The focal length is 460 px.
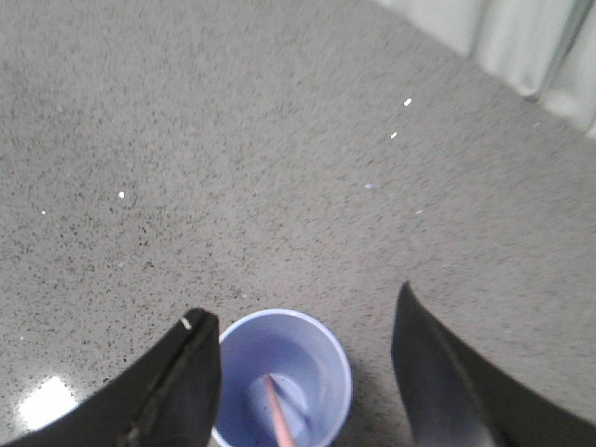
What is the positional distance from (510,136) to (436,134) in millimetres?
77

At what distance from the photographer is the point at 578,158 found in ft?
1.524

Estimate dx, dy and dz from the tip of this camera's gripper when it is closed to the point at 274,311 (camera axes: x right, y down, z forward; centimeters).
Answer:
(-1.5, 2.3, 13.9)

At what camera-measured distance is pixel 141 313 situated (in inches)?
14.04

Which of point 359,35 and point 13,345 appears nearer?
point 13,345

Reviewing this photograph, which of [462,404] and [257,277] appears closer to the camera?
[462,404]

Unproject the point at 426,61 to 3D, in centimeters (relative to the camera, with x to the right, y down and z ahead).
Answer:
(14.7, -16.9, 51.8)

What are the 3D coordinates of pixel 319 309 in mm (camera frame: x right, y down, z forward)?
(20, 78, 369)

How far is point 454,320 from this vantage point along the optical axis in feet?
1.221

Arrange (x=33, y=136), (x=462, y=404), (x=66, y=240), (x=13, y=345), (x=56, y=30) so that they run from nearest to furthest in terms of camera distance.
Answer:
1. (x=462, y=404)
2. (x=13, y=345)
3. (x=66, y=240)
4. (x=33, y=136)
5. (x=56, y=30)

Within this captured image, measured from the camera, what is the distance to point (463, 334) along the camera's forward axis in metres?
0.367

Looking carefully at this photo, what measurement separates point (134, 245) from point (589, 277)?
0.391m

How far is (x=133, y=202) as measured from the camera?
1.329ft

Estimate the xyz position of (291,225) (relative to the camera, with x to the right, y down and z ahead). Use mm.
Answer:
(-4, 12, 405)

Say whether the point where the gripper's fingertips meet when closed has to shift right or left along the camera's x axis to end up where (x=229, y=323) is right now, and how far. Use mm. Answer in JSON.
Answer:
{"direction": "left", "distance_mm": 54}

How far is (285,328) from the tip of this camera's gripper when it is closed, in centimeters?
15.8

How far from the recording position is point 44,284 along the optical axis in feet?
1.190

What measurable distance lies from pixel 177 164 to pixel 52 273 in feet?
0.456

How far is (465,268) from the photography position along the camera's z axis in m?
0.396

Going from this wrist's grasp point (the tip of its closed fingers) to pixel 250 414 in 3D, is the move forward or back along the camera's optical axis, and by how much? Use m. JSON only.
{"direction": "forward", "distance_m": 0.207}

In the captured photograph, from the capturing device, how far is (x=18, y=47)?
0.490 metres

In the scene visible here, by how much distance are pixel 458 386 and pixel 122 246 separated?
1.154 ft

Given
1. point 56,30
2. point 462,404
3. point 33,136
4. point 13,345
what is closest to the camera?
point 462,404

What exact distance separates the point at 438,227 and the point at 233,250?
184 millimetres

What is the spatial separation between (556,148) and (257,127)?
0.303 meters

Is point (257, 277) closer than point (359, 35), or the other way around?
point (257, 277)

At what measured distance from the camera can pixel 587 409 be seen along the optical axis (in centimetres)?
34.6
